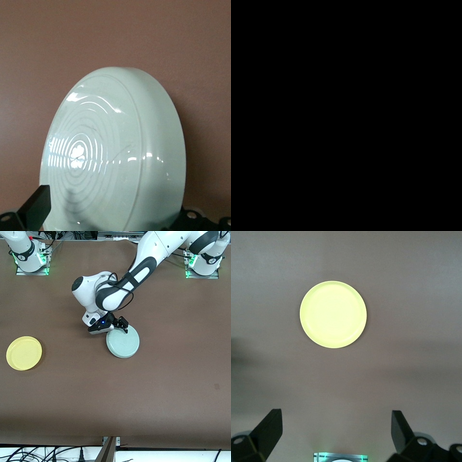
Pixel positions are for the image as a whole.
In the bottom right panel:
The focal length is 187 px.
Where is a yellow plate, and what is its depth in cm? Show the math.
Location: (334, 314)
Opposite edges: (299, 314), (367, 314)
Apparent span = 367 - 299 = 68 px
Actual span ≈ 18.7 cm
Distance from the camera = focal length × actual span / apparent span = 187 × 18.7 / 68 = 51.4 cm
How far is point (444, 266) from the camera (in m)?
0.492
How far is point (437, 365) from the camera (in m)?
0.549
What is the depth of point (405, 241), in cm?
48.0
